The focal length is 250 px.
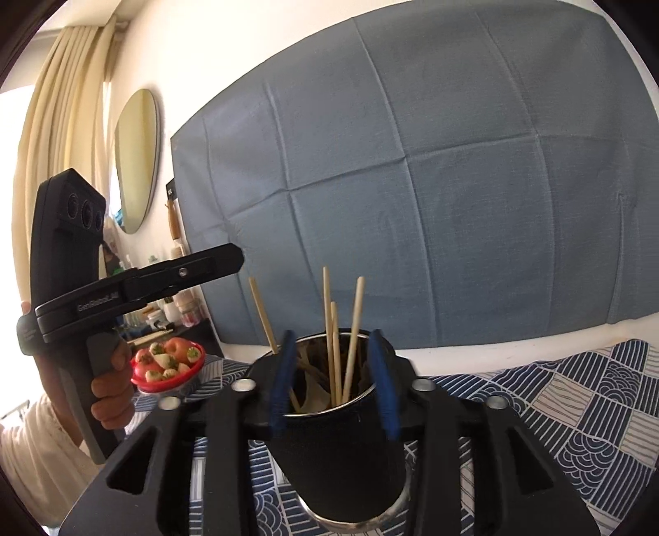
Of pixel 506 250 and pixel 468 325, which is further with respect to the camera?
pixel 468 325

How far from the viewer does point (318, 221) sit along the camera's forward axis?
1.355 feet

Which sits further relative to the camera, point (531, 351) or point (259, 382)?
point (531, 351)

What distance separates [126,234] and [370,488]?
1.178 m

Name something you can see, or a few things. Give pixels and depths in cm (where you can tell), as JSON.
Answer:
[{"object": "chopsticks", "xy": [335, 338], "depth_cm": 19.3}, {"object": "blue-and-white patterned cloth", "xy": [577, 404]}]

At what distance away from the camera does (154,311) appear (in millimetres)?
696

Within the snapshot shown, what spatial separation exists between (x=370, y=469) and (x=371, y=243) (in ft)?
1.028

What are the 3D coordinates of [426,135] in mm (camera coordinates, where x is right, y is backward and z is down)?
(138, -301, -196)

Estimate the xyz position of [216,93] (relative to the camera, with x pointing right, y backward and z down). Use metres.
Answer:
(-0.265, -0.440, -0.424)

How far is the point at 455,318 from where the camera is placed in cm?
35.6

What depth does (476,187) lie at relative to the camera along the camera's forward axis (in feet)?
0.951

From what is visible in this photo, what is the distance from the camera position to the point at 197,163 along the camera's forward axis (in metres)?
0.518

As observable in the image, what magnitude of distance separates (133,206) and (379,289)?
0.914 metres

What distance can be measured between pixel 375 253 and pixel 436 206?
12.0 cm

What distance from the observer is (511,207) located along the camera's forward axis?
0.273 m

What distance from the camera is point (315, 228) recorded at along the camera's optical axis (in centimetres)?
42.0

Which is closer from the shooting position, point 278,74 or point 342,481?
point 342,481

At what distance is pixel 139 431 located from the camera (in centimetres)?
5.0
